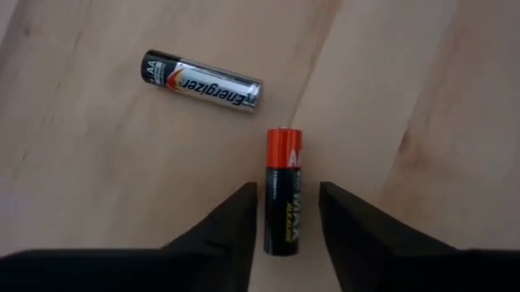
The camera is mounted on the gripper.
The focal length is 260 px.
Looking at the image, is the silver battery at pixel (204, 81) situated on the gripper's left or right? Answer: Left, no doubt.
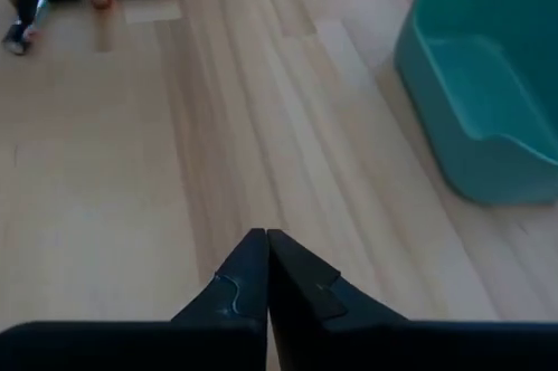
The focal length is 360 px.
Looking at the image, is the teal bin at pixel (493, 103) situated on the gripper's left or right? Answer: Right, no doubt.
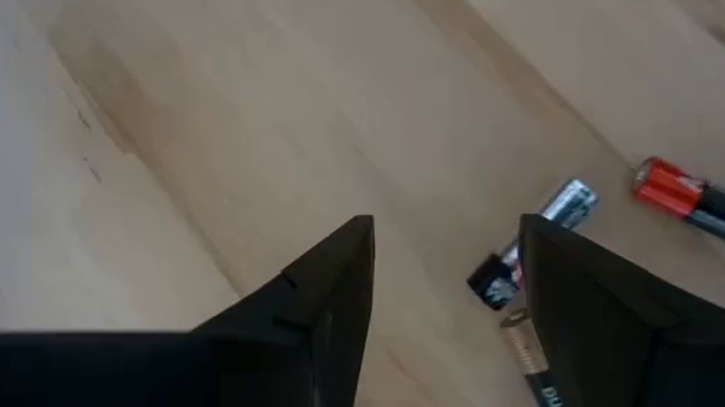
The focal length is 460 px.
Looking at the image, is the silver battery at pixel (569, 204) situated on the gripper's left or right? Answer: Right, no doubt.
